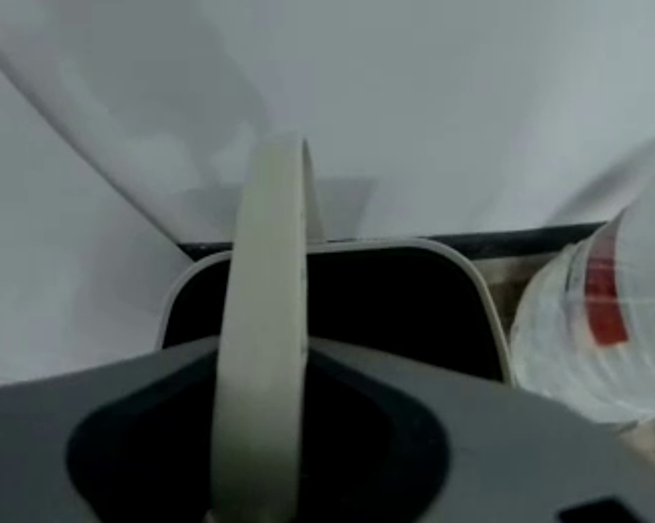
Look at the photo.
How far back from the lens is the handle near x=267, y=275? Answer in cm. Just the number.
9.4

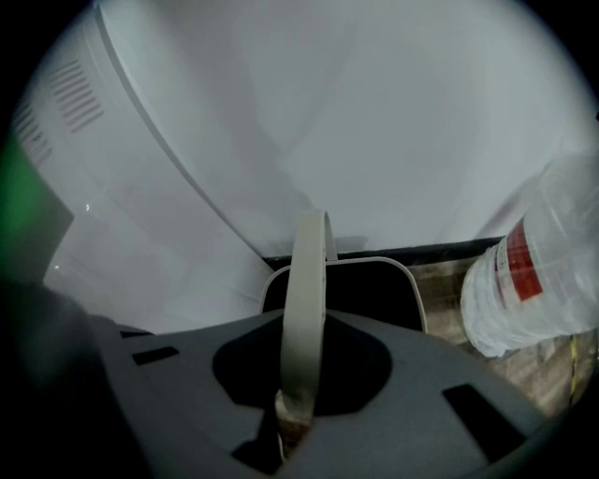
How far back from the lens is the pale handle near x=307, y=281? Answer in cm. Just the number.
8.9

